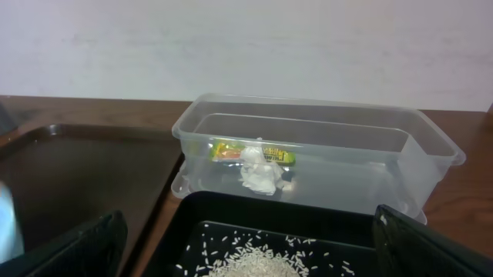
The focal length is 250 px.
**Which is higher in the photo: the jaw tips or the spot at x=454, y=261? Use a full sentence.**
The jaw tips are higher in the photo.

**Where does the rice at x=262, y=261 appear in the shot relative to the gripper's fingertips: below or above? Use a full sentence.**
The rice at x=262, y=261 appears below the gripper's fingertips in the shot.

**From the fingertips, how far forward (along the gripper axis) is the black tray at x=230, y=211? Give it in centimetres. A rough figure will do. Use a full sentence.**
In the pointing direction, the distance still to close between the jaws and the black tray at x=230, y=211 is 15 cm.

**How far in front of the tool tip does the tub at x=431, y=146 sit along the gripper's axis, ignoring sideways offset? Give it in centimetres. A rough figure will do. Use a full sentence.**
Along the tool axis, the tub at x=431, y=146 sits beyond the tool tip by 19 cm.

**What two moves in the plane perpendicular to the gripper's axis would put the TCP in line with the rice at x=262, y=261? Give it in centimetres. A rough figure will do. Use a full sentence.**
In the gripper frame, pointing the fingers straight at the rice at x=262, y=261 calls for a shift of 2 cm to the right and 15 cm down.

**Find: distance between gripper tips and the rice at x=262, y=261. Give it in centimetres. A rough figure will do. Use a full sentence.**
From the fingertips, the distance to the rice at x=262, y=261 comes to 18 cm.

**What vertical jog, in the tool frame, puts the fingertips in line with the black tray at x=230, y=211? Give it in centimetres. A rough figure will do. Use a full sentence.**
In the gripper's own frame, the vertical correction needed to align with the black tray at x=230, y=211 is 13 cm down.

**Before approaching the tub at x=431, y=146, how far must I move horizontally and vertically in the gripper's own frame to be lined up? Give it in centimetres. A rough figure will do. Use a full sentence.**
Aligning the claw with the tub at x=431, y=146 in gripper coordinates takes 22 cm to the right and 6 cm down.

